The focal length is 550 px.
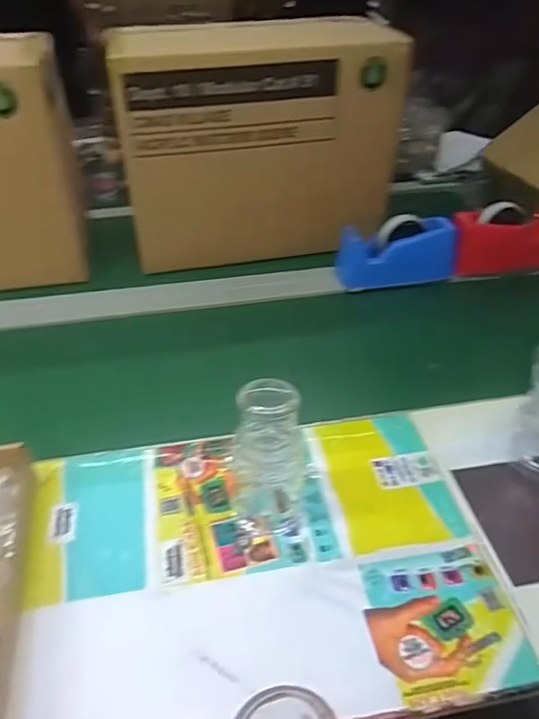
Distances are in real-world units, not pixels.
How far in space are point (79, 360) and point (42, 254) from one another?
19.4 centimetres

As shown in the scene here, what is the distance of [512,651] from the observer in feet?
1.612

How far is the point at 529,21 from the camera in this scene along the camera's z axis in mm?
1569

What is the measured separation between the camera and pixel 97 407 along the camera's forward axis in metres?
0.995

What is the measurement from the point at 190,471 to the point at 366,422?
22.5cm

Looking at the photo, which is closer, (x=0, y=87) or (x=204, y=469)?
(x=204, y=469)

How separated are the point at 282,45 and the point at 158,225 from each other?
13.40 inches

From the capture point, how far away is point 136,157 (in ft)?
2.850

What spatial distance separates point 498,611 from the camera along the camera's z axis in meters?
0.524

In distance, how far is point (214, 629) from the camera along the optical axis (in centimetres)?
50.4

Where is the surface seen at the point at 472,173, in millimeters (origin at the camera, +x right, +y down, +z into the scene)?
(469, -430, 1274)

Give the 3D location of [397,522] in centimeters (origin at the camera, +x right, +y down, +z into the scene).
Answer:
(14.2, 18.1, 60.6)

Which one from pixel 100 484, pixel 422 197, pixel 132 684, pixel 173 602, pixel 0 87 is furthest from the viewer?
pixel 422 197

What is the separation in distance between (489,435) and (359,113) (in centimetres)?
55.3

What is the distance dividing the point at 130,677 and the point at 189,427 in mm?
550

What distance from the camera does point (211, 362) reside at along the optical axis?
0.993m

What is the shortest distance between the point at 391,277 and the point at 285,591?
572 millimetres

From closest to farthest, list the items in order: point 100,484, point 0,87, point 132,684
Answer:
point 132,684 → point 100,484 → point 0,87

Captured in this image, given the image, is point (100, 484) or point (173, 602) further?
point (100, 484)

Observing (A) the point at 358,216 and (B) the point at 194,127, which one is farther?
(A) the point at 358,216

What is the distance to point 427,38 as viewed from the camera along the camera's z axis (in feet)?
6.063

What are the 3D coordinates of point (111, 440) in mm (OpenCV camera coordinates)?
(-293, 150, 1003)

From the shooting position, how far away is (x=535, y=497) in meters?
0.648
